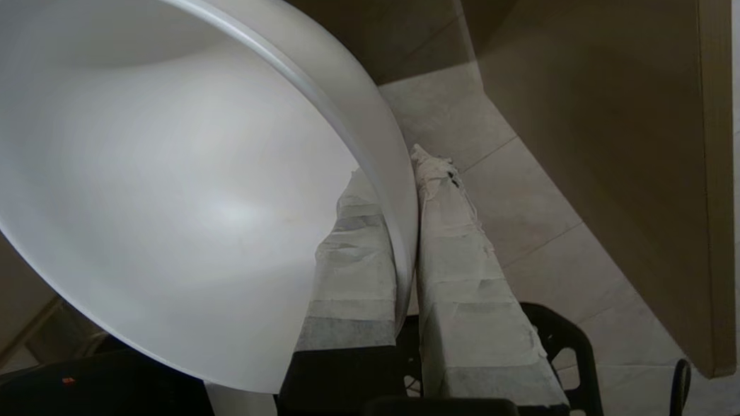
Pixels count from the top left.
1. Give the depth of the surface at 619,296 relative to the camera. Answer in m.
Around 1.512 m.
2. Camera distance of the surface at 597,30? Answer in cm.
Roughly 34.5 cm from the viewpoint.
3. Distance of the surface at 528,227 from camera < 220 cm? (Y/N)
Y
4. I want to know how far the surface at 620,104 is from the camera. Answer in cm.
About 35.0 cm.
